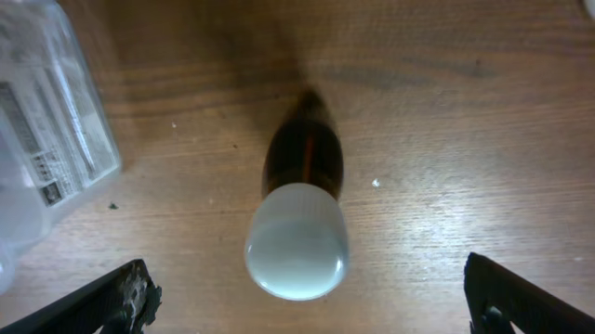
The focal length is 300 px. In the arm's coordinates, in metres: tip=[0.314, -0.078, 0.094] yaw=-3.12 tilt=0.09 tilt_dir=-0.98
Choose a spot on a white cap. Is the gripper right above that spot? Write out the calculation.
White cap: at (296, 244)
Where the gripper would land: (294, 276)
Error right in the picture: about 0.001 m
Error up in the picture: about 0.017 m
Picture right, in the arm's axes = (cos(yaw), sin(yaw)) = (cos(-3.12), sin(-3.12)) = (-1.000, -0.022)
Picture up, in the arm's axes = (-sin(yaw), cos(yaw)) = (0.022, -1.000)
Move = error right * picture right + error up * picture up = 0.001 * (-1.000, -0.022) + 0.017 * (0.022, -1.000) = (-0.001, -0.017) m
New position = tip + move = (0.314, -0.078) + (-0.001, -0.017) = (0.313, -0.095) m
Distance to move = sqrt((-0.001)^2 + (-0.017)^2) = 0.017 m
Lined up (within 0.02 m)? 0.017 < 0.02, so yes
